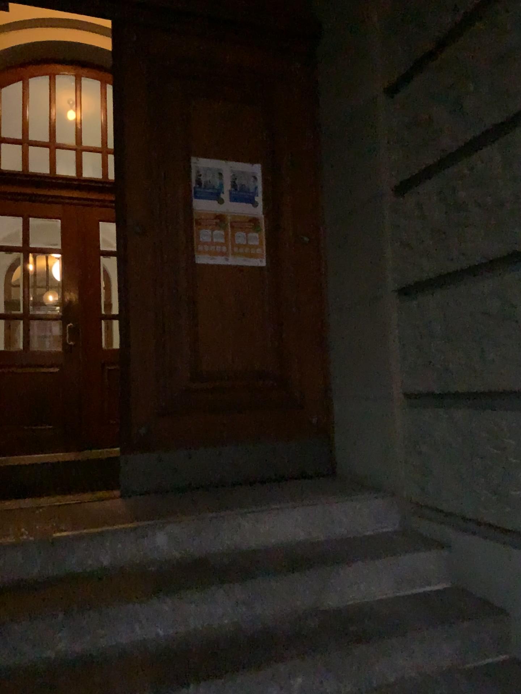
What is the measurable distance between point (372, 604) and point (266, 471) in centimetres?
109

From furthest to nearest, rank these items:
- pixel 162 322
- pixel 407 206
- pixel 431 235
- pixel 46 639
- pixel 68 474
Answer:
pixel 68 474 → pixel 162 322 → pixel 407 206 → pixel 431 235 → pixel 46 639

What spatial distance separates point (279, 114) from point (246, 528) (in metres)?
2.41

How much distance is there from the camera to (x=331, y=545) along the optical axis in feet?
7.79

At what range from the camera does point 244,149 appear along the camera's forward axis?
133 inches

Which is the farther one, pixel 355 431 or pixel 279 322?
pixel 279 322

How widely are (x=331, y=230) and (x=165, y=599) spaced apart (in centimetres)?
211

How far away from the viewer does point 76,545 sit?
2230 millimetres

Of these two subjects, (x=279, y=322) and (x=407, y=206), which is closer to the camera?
(x=407, y=206)

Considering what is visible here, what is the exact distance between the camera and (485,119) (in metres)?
2.22

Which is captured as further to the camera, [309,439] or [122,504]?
[309,439]

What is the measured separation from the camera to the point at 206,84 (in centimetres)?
333

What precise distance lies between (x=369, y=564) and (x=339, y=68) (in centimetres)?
256

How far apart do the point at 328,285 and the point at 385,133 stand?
2.95 feet

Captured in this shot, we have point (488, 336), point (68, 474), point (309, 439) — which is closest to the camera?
point (488, 336)

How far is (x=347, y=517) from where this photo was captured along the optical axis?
259 cm

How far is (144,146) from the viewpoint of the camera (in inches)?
125

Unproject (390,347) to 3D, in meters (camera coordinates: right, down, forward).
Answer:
(0.64, 0.04, 2.82)

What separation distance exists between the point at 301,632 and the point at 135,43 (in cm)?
304

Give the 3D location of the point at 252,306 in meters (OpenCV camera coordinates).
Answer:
(-0.04, -0.19, 3.29)

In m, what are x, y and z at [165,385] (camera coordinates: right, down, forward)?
(-0.50, 0.24, 3.06)

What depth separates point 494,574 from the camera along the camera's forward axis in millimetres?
2201

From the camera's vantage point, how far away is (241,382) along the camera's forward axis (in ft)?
10.6
